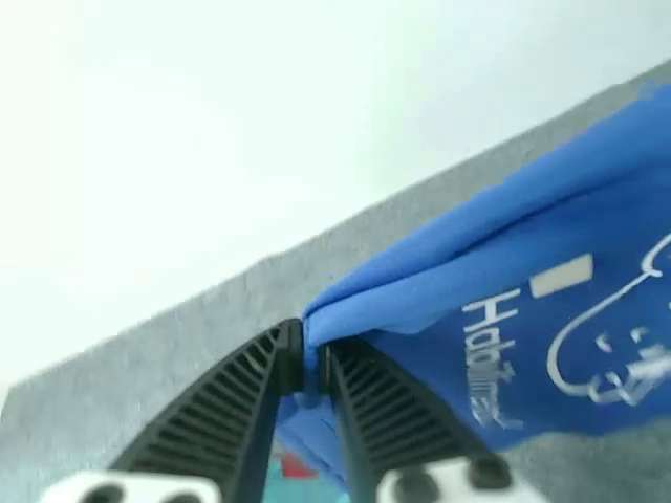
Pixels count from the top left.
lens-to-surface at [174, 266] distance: 566 millimetres.
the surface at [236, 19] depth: 413 millimetres.
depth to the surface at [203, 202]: 517 millimetres.
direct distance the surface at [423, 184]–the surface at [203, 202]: 249 millimetres.
